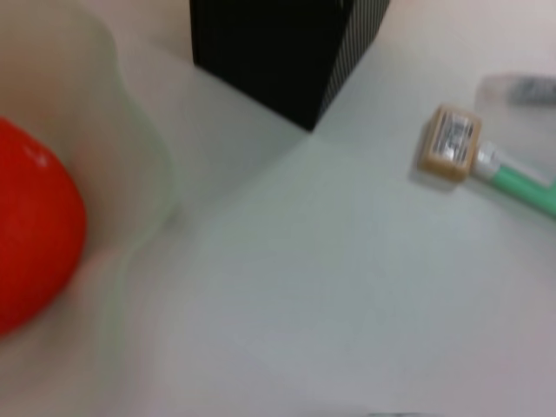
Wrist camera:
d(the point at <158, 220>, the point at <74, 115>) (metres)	0.067
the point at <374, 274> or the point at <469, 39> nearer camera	point at <374, 274>
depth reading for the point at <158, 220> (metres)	0.187
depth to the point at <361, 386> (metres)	0.222
